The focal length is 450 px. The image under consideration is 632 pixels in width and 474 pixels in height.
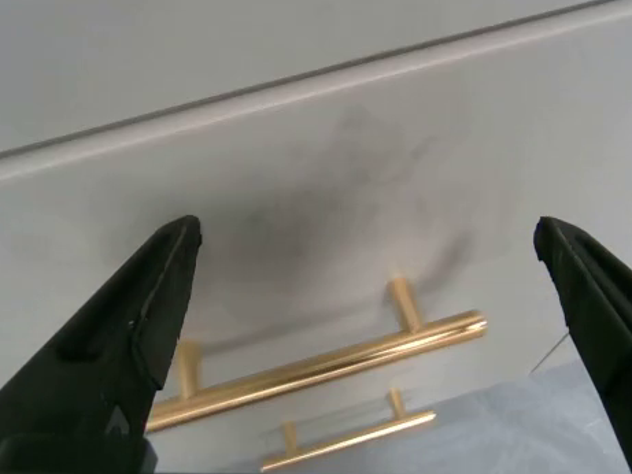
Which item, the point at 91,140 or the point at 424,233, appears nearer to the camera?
the point at 91,140

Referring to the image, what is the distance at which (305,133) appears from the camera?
13.9 cm

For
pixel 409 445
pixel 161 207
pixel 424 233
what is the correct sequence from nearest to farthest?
pixel 161 207, pixel 424 233, pixel 409 445

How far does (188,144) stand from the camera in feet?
0.431

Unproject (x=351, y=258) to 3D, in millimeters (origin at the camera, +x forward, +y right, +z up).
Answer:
(199, 16, -10)

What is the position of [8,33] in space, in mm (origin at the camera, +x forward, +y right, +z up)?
(97, -64, 43)

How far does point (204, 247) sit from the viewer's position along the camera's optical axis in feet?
0.548

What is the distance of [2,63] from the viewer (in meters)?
0.101

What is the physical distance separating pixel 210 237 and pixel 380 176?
0.065 metres

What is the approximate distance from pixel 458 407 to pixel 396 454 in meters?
0.103

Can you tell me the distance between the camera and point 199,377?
24.1 cm

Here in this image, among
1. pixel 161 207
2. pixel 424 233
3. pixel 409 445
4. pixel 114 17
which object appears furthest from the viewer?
pixel 409 445

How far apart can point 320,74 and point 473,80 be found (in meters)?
0.051

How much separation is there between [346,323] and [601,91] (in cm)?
16.1

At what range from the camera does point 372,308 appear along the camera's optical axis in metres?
0.242

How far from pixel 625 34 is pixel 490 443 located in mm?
559

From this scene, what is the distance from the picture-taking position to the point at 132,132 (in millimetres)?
125

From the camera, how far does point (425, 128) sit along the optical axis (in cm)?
15.0

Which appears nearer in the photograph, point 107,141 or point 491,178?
point 107,141

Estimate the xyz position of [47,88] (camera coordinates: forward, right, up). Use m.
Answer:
(0.108, -0.063, 0.035)

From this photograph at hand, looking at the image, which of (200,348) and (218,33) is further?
(200,348)

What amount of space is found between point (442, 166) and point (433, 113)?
27 millimetres

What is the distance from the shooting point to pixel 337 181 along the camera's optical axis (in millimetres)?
159
